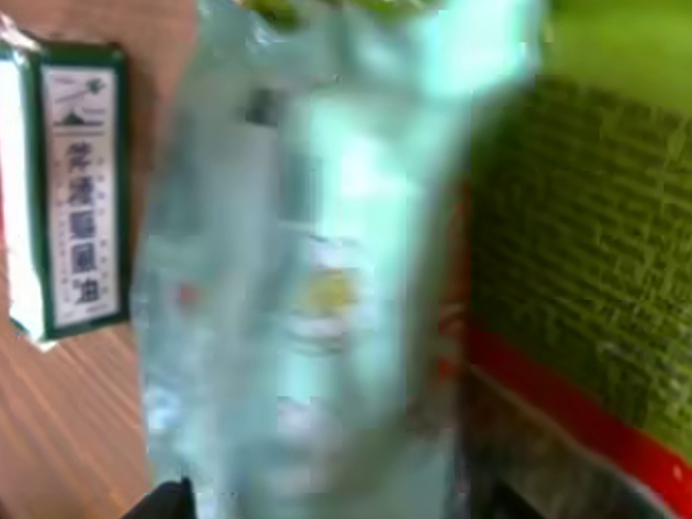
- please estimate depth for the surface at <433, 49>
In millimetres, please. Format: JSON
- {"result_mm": 84}
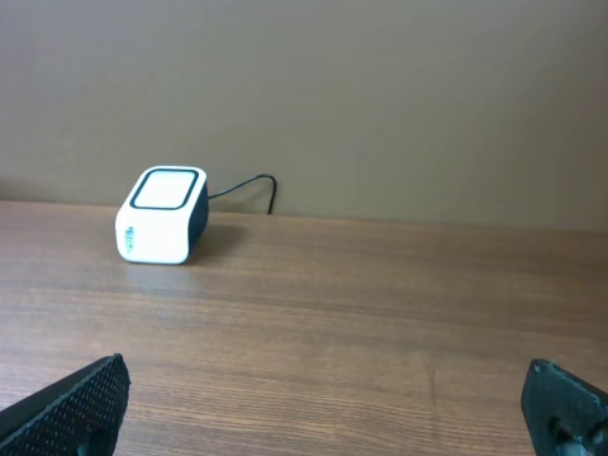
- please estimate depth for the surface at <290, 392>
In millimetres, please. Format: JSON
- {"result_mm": 328}
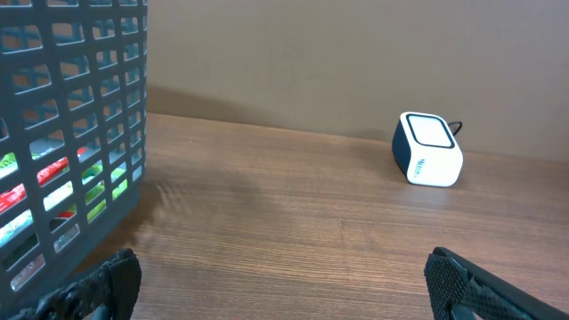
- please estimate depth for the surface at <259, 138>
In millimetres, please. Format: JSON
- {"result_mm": 566}
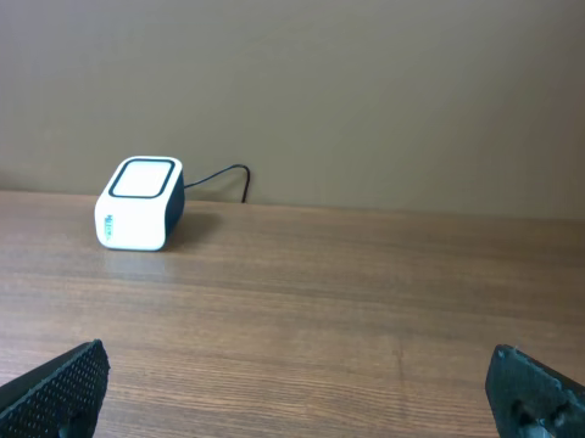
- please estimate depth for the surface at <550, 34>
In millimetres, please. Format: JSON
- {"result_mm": 501}
